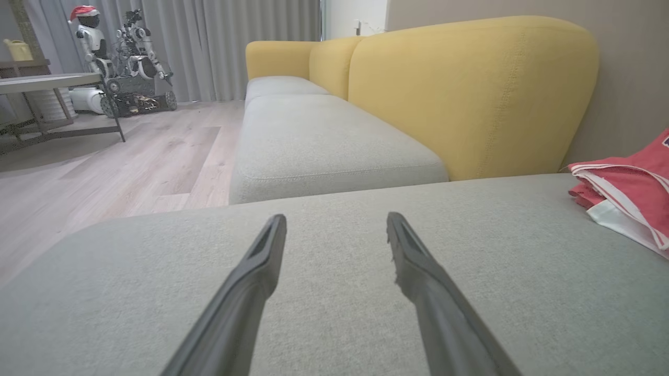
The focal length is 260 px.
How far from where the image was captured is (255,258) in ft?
0.262

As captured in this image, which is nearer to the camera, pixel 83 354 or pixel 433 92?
pixel 83 354

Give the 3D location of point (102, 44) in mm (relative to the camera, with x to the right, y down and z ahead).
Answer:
(-2437, -1629, 2536)

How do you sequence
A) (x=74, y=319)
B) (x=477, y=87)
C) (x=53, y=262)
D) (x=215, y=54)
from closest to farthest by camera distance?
(x=74, y=319)
(x=53, y=262)
(x=477, y=87)
(x=215, y=54)

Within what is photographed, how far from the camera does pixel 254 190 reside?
0.563 meters

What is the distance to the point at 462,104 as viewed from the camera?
0.667 m

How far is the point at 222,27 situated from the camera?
299.3 cm

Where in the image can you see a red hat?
(83, 11)

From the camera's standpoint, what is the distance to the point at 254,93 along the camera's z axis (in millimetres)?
1642

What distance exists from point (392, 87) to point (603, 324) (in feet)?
3.205

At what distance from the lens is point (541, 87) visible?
556 millimetres

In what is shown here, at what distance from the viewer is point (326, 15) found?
9.510ft

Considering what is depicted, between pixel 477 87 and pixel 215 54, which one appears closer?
pixel 477 87

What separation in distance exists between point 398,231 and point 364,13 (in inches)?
92.81

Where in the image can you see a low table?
[47,80]

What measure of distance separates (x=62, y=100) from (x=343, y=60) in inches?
102.25

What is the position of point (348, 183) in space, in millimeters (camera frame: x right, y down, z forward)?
(33, -37, 600)

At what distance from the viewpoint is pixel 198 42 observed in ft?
9.805

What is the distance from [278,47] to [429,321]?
294.4 cm
